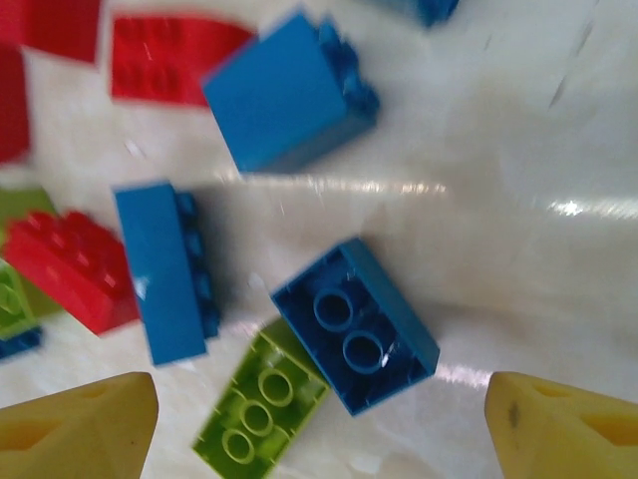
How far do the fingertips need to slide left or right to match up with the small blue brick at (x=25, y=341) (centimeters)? Estimate: 15.8 cm left.
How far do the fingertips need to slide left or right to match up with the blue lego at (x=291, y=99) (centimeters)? Estimate: 0.8 cm left.
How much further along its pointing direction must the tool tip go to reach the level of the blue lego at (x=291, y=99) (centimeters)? 4.7 cm in the pointing direction.
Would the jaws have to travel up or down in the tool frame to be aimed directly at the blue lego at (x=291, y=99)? You'd move up.
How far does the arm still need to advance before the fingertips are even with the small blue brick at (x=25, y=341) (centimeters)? Roughly 9.7 cm ahead of the tips.
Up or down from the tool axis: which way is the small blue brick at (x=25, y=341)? Move the gripper down.
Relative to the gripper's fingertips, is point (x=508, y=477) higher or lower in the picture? Point (x=508, y=477) is lower in the picture.
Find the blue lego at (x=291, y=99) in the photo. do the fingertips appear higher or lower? The fingertips are lower in the photo.
